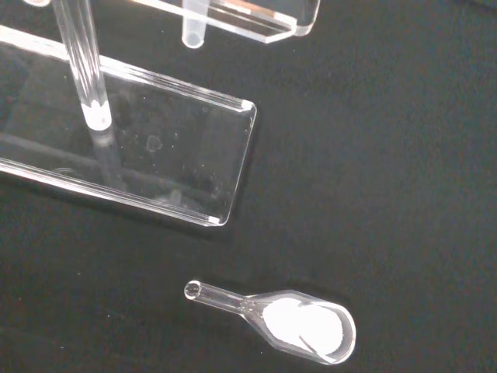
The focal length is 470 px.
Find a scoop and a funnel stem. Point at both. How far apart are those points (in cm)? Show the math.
Scoop: pixel (300, 322), depth ≈ 29.1 cm
Funnel stem: pixel (193, 32), depth ≈ 21.3 cm
Difference in the image plane ≈ 16.2 cm
Depth difference = 29.1 - 21.3 = 7.8 cm
Distance = √(difference in the image plane² + depth difference²) = √(16.2² + 7.8²) = 18.0 cm
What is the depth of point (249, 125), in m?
0.34
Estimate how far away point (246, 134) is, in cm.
33.8
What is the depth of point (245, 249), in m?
0.31
